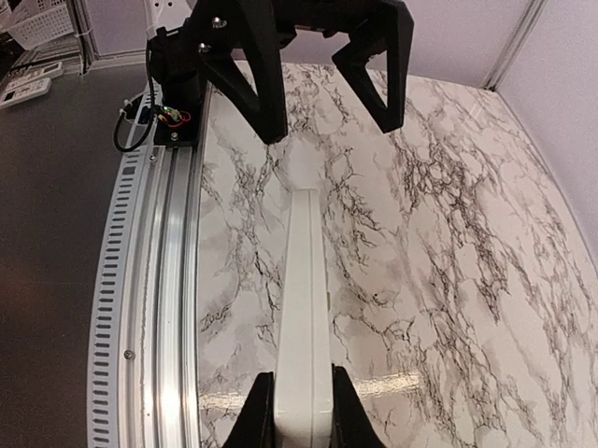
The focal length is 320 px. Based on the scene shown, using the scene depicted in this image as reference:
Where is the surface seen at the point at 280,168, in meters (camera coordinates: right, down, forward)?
(-0.015, -0.076, 0.452)

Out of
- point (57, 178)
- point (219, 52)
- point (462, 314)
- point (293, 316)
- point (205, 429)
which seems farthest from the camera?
point (57, 178)

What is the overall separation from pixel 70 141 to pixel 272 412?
0.549 meters

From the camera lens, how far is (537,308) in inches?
14.90

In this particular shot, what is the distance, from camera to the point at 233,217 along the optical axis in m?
0.402

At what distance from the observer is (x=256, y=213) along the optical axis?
16.12 inches

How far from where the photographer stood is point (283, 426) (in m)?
0.067

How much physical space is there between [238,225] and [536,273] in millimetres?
467

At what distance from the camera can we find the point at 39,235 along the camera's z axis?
13.84 inches

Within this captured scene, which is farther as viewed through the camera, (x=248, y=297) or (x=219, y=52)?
(x=248, y=297)

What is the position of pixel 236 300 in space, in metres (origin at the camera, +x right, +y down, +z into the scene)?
(-0.061, 0.087, 0.348)

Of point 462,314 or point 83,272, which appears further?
point 462,314

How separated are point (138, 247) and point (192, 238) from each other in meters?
0.070

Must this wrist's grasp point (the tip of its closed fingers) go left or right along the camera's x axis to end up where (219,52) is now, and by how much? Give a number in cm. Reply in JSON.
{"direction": "left", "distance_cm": 4.1}

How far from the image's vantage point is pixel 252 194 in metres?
0.424

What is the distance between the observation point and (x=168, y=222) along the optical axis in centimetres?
38.7

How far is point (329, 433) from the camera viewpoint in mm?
68

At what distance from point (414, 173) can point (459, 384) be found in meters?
0.317

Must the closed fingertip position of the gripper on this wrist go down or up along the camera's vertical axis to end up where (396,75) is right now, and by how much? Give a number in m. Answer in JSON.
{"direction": "up", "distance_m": 0.141}

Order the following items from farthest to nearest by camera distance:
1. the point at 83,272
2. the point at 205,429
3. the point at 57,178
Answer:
the point at 57,178, the point at 83,272, the point at 205,429

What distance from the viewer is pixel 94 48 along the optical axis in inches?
21.64

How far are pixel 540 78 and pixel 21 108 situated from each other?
3.851 feet

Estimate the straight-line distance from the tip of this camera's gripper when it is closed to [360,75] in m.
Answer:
0.192

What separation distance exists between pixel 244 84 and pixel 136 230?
29.5cm

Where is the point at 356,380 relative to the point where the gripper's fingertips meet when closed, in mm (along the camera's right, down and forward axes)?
(68, 120, 221)

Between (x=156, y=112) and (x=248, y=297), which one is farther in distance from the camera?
(x=156, y=112)

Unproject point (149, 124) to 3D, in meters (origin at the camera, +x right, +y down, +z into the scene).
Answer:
(-0.212, -0.145, 0.433)
